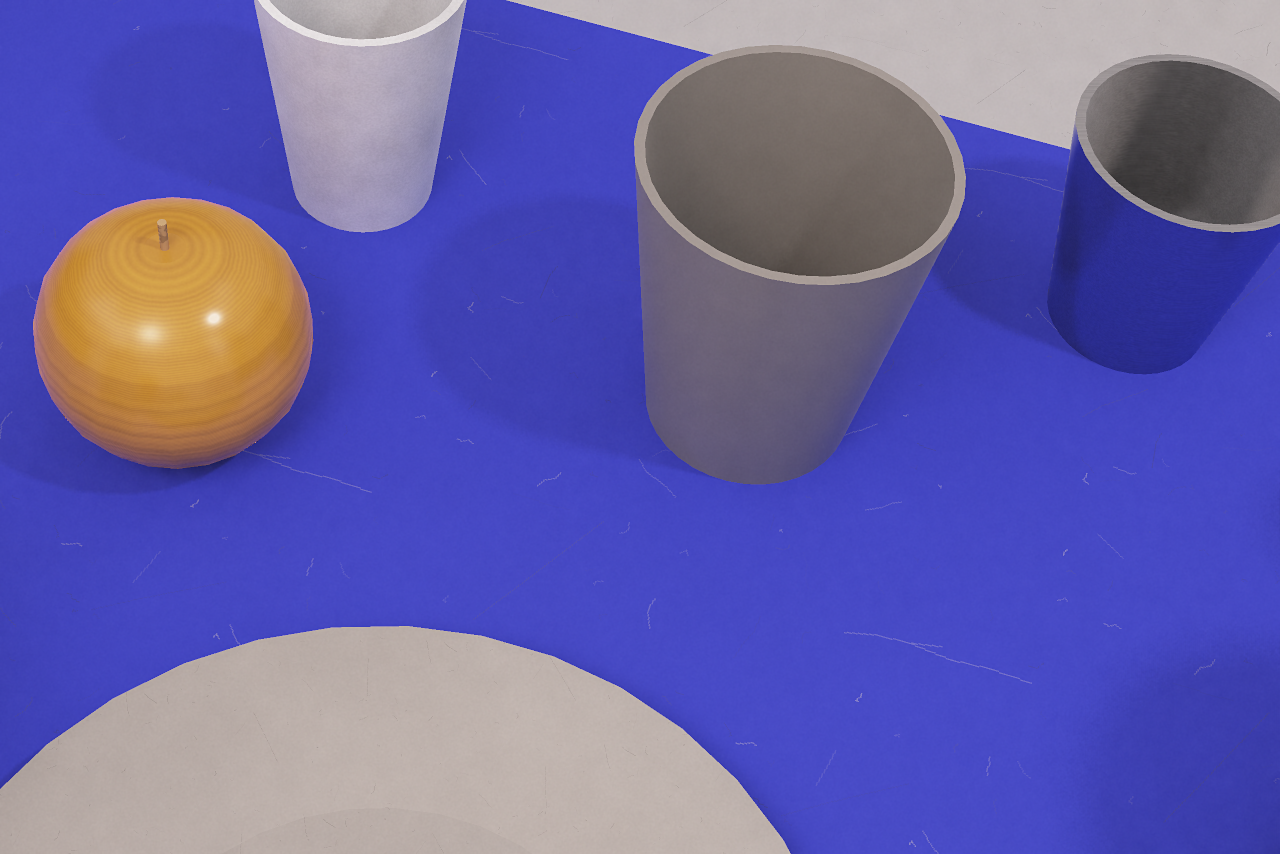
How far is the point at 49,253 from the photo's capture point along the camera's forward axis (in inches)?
26.35

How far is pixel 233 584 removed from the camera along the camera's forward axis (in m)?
0.600

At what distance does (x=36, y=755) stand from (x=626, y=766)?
0.507 feet

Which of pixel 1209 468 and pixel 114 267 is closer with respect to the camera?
pixel 114 267

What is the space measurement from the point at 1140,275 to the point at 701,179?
13.8 centimetres

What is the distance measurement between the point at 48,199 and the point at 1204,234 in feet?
1.197

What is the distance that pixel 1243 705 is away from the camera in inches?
23.95

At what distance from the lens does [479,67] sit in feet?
2.430

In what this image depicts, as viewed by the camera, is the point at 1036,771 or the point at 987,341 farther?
the point at 987,341

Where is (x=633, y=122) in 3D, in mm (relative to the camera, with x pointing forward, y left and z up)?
(731, 2, 106)

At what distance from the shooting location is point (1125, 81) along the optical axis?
65.6cm

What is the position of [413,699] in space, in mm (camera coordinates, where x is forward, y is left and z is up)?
(570, 62, -74)

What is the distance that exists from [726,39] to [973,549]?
1.177 metres

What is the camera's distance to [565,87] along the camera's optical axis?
2.424 feet

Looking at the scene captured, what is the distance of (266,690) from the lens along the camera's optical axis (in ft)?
1.857

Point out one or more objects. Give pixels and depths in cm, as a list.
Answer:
- cup (789, 204): 63.9 cm

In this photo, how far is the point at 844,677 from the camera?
0.601 m
